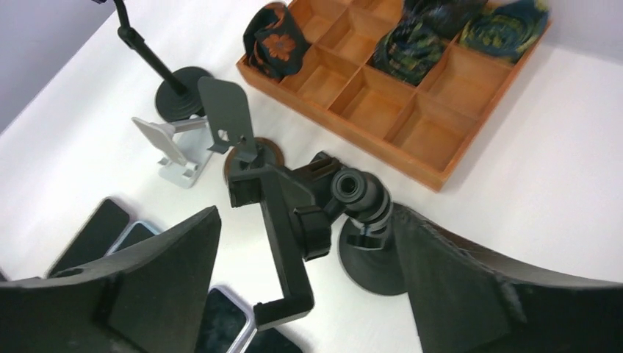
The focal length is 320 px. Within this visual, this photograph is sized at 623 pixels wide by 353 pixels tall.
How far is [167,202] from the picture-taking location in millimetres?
476

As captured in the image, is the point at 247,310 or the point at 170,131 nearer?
the point at 247,310

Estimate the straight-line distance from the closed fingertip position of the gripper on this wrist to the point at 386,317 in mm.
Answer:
269

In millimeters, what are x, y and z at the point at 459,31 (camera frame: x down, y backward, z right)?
(-191, -411, 195)

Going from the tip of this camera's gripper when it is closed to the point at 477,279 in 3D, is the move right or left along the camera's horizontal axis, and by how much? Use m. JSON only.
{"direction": "right", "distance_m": 0.042}

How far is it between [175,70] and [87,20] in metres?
0.333

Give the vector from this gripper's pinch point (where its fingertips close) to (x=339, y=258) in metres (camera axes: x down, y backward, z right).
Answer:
(0.084, -0.246, 0.038)

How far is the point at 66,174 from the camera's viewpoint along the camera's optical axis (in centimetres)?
54.0

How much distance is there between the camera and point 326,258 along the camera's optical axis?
0.399 metres

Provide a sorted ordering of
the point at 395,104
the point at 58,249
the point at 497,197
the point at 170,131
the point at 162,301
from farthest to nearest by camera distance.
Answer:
the point at 58,249
the point at 395,104
the point at 170,131
the point at 497,197
the point at 162,301

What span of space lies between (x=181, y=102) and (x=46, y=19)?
15.48 inches

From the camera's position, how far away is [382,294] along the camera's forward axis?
0.363 meters

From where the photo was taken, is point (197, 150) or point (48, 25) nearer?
point (197, 150)

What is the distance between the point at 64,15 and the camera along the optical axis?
65.7 centimetres

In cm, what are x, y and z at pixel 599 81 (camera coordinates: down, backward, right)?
(-12.3, -40.3, 37.1)

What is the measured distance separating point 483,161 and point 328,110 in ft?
0.681

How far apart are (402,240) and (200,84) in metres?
0.310

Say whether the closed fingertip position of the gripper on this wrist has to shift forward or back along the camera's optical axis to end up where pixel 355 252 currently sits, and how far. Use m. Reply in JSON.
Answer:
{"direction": "forward", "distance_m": 0.232}

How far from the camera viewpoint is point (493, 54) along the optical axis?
0.397 m

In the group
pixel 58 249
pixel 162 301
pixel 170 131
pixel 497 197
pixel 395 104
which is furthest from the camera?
pixel 58 249

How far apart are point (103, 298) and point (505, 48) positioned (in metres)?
0.473

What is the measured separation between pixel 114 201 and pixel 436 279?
1.707 ft

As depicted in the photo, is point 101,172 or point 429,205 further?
point 101,172

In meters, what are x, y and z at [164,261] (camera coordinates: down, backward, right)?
(0.025, -0.093, -0.043)

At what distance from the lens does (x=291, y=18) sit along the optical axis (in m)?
0.419

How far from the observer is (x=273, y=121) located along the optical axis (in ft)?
1.604

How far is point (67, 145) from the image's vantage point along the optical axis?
565mm
